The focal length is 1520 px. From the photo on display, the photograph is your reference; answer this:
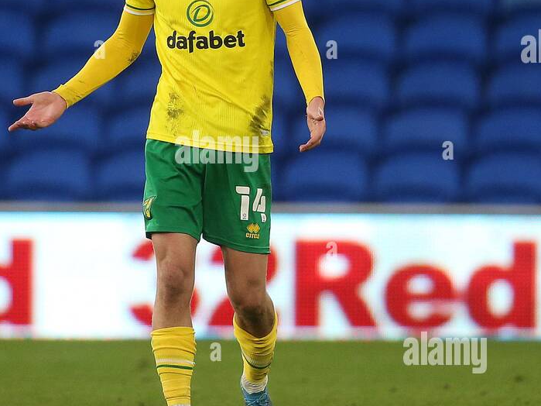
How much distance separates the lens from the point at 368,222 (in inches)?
362

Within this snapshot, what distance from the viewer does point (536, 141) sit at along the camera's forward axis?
10458 millimetres

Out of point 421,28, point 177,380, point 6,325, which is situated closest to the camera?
point 177,380

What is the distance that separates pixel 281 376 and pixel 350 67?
12.4 feet

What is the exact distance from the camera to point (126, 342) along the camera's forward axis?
29.9 feet

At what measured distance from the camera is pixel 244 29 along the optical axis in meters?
5.13

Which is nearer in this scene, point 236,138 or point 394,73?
point 236,138

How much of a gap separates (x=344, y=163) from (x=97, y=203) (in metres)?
1.71

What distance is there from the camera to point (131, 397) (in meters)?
6.67

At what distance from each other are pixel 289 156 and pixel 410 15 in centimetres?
171

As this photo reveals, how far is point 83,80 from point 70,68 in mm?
5629

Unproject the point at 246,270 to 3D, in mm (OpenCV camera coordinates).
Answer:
(-80, 227, 5093)

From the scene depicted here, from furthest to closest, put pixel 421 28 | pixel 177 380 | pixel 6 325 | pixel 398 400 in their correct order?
pixel 421 28 > pixel 6 325 > pixel 398 400 > pixel 177 380

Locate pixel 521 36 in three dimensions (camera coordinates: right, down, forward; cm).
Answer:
(180, -120, 1097)

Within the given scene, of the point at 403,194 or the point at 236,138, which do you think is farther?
the point at 403,194

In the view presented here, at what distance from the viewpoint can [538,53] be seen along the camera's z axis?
1091 cm

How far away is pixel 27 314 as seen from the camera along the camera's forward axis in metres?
9.14

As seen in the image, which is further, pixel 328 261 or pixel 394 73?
pixel 394 73

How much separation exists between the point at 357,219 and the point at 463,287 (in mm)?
746

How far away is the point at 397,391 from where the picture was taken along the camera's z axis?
23.0 feet

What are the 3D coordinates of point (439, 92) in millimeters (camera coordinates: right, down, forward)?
(1180, -769, 10643)

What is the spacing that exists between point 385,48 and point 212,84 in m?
6.06

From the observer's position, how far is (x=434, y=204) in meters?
10.0
